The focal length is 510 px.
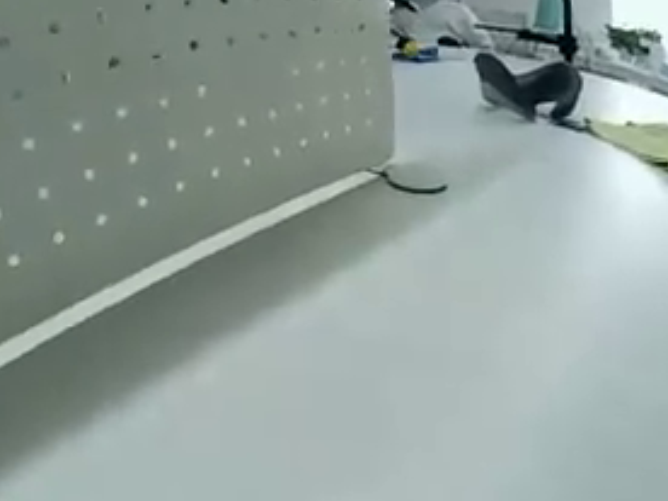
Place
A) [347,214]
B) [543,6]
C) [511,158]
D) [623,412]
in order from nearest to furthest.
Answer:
[623,412] → [347,214] → [511,158] → [543,6]

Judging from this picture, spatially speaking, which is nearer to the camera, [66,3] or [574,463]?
[574,463]

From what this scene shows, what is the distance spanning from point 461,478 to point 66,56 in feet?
0.791

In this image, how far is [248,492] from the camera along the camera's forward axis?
0.155m

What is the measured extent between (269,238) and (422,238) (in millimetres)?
97

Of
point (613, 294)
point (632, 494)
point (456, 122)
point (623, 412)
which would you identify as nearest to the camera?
point (632, 494)

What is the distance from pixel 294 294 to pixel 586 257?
0.655ft

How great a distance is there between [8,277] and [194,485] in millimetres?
139

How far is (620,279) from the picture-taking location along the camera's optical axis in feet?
0.963

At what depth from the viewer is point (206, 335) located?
0.234m

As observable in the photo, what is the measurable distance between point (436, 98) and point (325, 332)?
621 mm

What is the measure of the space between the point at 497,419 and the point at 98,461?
15.6cm

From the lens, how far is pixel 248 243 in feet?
1.050

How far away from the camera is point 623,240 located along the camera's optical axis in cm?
34.5

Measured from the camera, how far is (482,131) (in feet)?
1.943

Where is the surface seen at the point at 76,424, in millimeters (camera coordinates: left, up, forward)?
(103, -68, 178)

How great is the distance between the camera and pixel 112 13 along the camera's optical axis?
217mm

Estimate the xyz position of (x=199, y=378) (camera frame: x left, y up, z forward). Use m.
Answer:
(0.057, -0.054, 0.206)

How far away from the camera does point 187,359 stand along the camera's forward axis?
0.218 metres

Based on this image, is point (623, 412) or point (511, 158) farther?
point (511, 158)

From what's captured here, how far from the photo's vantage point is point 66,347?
0.225 meters

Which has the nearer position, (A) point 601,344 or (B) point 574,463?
(B) point 574,463

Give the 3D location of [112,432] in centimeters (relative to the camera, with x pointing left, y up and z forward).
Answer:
(8.5, -7.0, 17.6)
